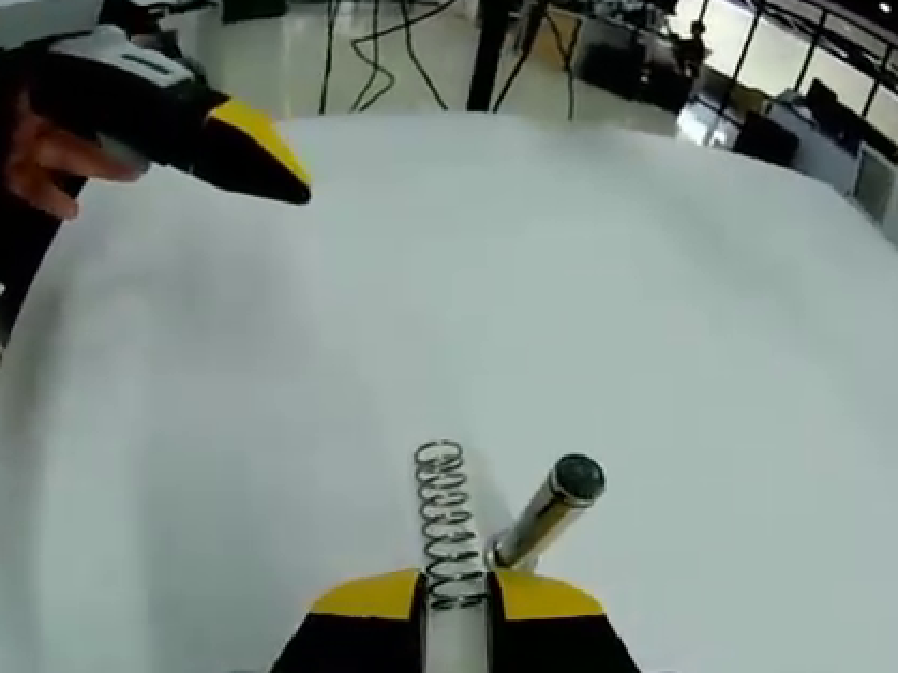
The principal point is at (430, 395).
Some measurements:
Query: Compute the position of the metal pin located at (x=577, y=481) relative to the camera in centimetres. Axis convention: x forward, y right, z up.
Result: (8.5, 2.7, -2.0)
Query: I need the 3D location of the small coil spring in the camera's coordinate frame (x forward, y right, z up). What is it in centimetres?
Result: (12.8, 0.3, -5.1)
